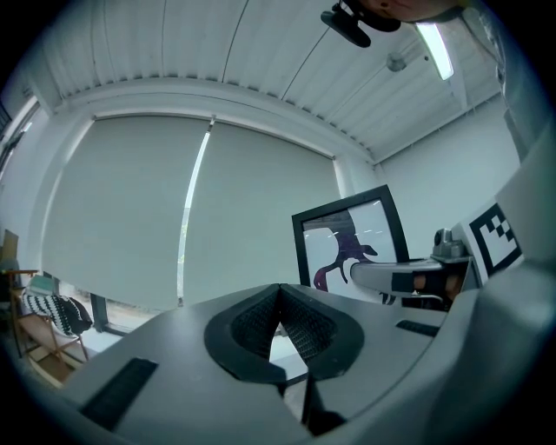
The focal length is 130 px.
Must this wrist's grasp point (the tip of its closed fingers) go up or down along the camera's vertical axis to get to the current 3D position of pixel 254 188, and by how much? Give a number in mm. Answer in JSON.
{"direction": "up", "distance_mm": 385}

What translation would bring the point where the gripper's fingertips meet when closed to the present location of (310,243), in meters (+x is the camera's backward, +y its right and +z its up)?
(-0.061, 0.034, 0.022)

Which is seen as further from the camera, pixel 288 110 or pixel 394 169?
pixel 394 169

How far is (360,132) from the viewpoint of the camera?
1.89 metres

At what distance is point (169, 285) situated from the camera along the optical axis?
0.78 meters

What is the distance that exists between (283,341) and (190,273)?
102.4cm

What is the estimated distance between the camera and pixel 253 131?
148.3cm

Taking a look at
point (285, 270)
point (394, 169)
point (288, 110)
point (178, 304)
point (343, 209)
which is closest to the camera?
point (343, 209)

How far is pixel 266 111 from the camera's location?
4.593ft

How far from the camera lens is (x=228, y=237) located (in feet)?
3.54

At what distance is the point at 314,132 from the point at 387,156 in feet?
5.55

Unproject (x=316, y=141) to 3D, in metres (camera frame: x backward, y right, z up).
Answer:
(-1.789, 0.570, 1.218)

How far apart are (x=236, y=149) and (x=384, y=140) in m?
2.77

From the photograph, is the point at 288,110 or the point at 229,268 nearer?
the point at 229,268

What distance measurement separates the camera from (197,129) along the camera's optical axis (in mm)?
1162

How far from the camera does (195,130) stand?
1.15 metres

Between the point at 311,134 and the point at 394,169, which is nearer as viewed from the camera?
the point at 311,134

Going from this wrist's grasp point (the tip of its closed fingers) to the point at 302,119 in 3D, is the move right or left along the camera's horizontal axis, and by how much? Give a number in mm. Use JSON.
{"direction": "right", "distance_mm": 313}

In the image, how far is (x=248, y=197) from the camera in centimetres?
124.9

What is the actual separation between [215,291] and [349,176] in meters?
2.21

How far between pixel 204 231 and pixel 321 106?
2203 mm

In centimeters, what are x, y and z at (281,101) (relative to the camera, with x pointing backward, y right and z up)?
(-141.9, 2.2, 162.8)

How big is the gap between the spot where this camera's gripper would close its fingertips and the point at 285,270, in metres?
1.21

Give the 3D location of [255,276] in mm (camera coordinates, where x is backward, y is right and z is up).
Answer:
(-1099, -209, -500)

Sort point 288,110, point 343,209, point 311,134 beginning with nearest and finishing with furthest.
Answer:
point 343,209
point 288,110
point 311,134

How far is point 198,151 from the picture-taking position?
1122 millimetres

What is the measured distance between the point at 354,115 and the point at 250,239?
93.97 inches
